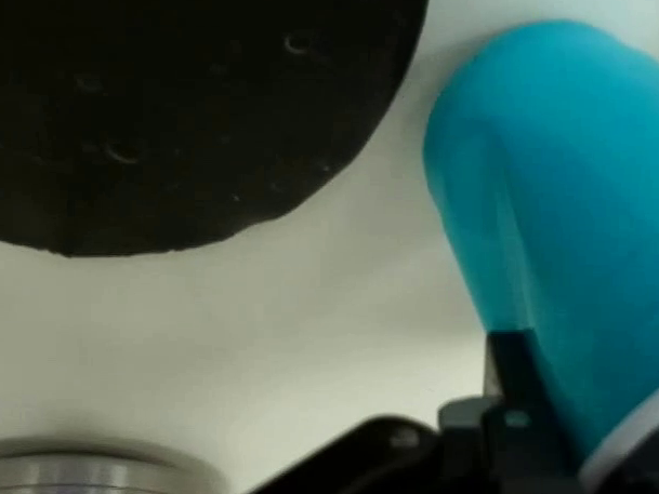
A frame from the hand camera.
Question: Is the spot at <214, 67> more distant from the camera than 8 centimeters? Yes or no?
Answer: Yes.

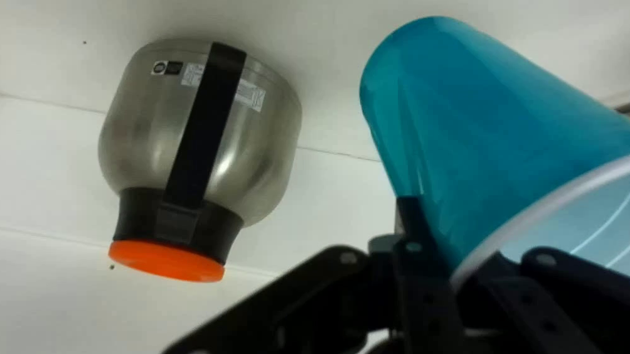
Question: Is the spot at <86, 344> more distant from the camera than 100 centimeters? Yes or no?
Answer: No.

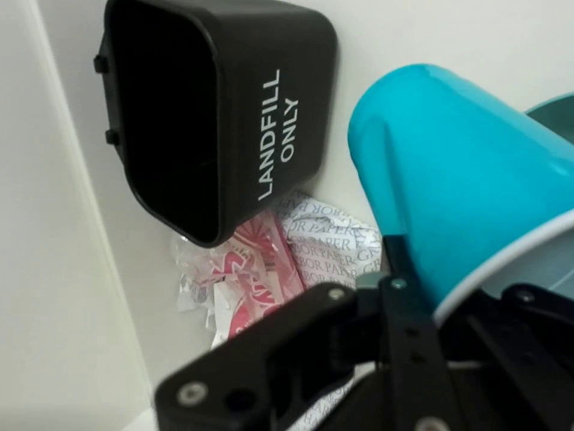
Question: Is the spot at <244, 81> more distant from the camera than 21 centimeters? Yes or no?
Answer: Yes.

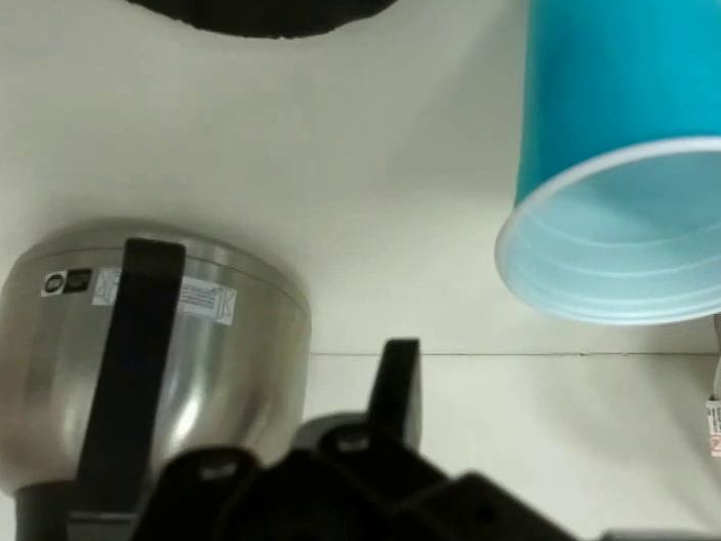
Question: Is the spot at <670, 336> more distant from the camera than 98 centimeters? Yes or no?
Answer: No.

